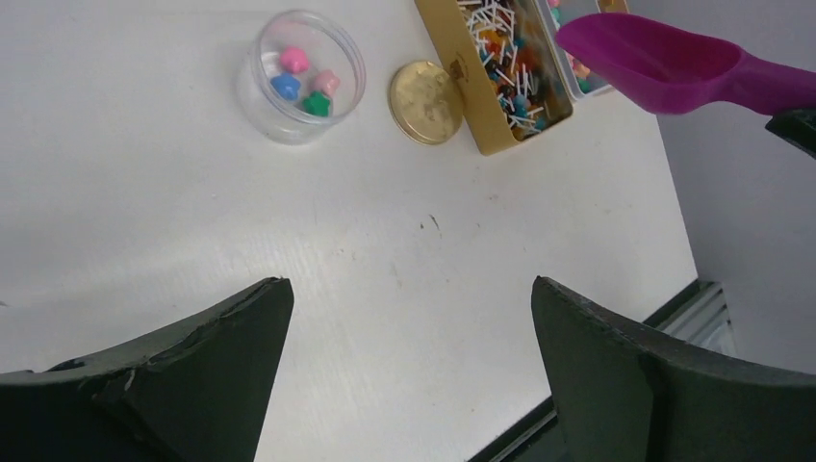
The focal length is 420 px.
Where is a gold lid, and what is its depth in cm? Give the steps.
Location: (423, 95)
Edge pixels: (409, 63), (441, 142)
Span in pixels = sqrt((441 - 409)**2 + (142 - 63)**2) = 85 px
Actual span ~ 8.1 cm
Depth = focal length * actual span / span in pixels = 420 * 8.1 / 85 = 40.0 cm
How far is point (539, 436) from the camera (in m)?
0.464
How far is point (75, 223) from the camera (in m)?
0.264
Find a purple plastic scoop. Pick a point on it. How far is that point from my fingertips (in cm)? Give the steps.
Where the fingertips would meet: at (409, 287), depth ~ 14.9 cm
Purple plastic scoop: at (678, 69), depth ~ 27.5 cm
Forward = object depth - fingertip depth = 27.5 - 14.9 = 12.6 cm
Right of the fingertips ~ 17.9 cm
Down from the fingertips ~ -12.9 cm
Straight-line distance = sqrt(forward**2 + right**2 + down**2) = sqrt(12.6**2 + 17.9**2 + (-12.9)**2) = 25.4 cm
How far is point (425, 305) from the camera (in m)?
0.400
